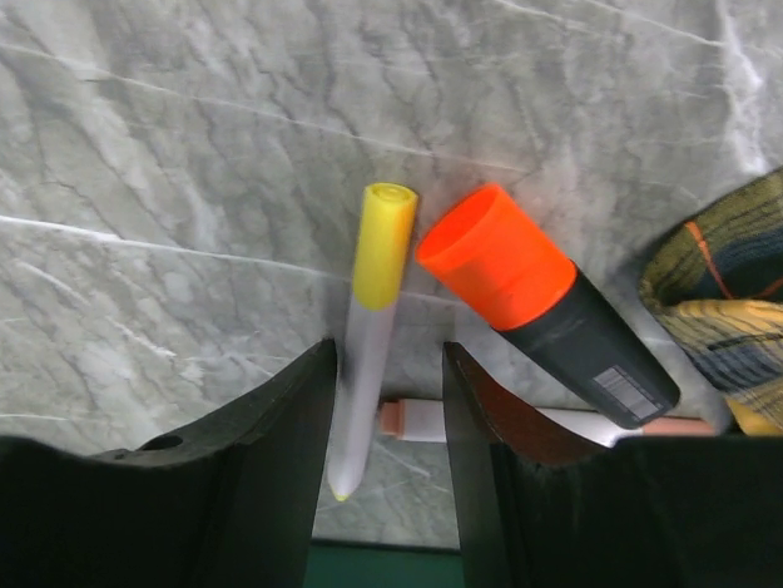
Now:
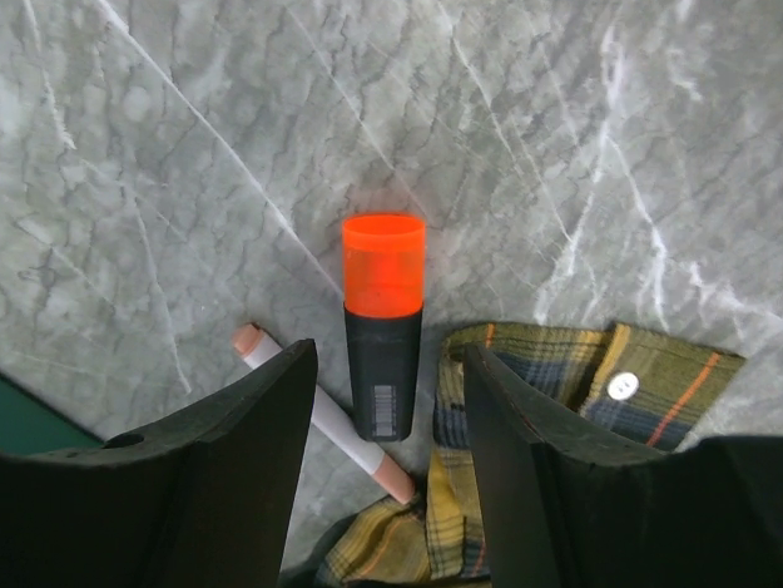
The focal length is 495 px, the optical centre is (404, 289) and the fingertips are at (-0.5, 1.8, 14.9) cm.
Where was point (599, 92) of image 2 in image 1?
out of view
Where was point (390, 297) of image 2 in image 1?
[527, 290]
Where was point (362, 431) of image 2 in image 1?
[622, 423]
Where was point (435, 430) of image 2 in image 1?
[710, 379]
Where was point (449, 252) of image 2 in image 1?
[569, 185]
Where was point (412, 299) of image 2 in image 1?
[555, 271]
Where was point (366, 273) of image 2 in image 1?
[481, 285]
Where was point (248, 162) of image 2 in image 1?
[298, 261]
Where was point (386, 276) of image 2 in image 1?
[504, 272]
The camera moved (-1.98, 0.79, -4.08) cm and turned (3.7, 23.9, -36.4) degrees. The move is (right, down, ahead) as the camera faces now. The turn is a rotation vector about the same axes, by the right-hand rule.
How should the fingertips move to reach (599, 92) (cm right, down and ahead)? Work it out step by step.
Same point in image 1: out of view, so can't triangulate
Depth ≈ 14.2 cm
Right of the camera = (x - centre x) × depth / focal length = (599 - 404) × 14.2 / 495 = 5.6 cm
Down from the camera = (y - centre y) × depth / focal length = (92 - 289) × 14.2 / 495 = -5.7 cm
From the fingertips = (right, down, depth) - fingertips = (5.6, -5.7, 14.2) - (-0.5, 1.8, 14.9) = (6.1, -7.5, -0.7) cm
Is that point where the fingertips would close? no
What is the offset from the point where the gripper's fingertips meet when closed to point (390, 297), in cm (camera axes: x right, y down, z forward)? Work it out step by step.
Same point in image 1: (527, 290)
Lens distortion: small
With the camera's turn undone = (527, 290) rotated by (-3.7, -23.9, 36.4) degrees = (296, 329)
Parallax in x = 296 - 390 = -94 px
Pixels from centre = 296 - 404 = -108 px
Depth = (focal length × move right - pixels from centre × move ahead) / parallax = (495 × (-1.98) - (-108) × (-4.08)) / (-94) = (-980.1 - 440.64) / (-94) = -1420.74 / (-94) = 15.1 cm
Right of the camera = (x - centre x) × depth / focal length = (390 - 404) × 15.1 / 495 = -0.4 cm
Down from the camera = (y - centre y) × depth / focal length = (297 - 289) × 15.1 / 495 = 0.2 cm
From the fingertips = (right, down, depth) - fingertips = (-0.4, 0.2, 15.1) - (-0.5, 1.8, 14.9) = (0.1, -1.6, 0.2) cm
Is that point where the fingertips would close? maybe
